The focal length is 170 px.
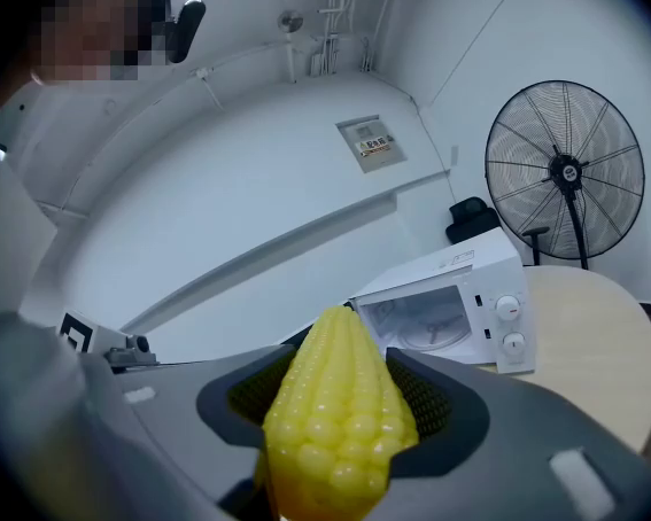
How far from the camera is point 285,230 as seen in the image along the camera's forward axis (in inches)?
48.36

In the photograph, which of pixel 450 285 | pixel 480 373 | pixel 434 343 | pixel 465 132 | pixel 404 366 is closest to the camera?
pixel 480 373

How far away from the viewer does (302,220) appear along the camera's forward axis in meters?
1.24

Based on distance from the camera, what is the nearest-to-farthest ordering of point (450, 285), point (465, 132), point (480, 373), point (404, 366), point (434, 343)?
point (480, 373)
point (404, 366)
point (450, 285)
point (434, 343)
point (465, 132)

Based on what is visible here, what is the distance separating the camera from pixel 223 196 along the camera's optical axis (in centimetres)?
124.2

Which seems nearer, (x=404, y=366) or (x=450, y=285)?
(x=404, y=366)

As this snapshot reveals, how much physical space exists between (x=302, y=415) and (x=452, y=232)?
5.184ft

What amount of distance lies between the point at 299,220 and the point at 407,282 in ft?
3.31

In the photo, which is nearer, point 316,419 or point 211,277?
point 316,419

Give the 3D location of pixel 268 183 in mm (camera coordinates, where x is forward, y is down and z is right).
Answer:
(1257, -592, -445)

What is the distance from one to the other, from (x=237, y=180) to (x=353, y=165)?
92.4 centimetres

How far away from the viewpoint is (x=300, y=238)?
1.37 m

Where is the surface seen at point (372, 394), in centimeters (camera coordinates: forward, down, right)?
(7.2, 6.7, 2.2)

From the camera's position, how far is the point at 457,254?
353 millimetres

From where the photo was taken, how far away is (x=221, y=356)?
127.0cm

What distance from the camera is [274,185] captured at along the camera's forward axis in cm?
125.6

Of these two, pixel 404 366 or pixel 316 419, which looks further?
pixel 404 366

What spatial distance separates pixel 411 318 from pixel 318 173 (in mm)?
1183

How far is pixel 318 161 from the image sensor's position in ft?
4.20

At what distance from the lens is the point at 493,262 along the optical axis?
0.20 meters

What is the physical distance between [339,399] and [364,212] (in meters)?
1.45

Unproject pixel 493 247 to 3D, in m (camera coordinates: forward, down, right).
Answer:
(0.251, -0.029, 0.325)

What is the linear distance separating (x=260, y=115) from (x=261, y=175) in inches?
26.67
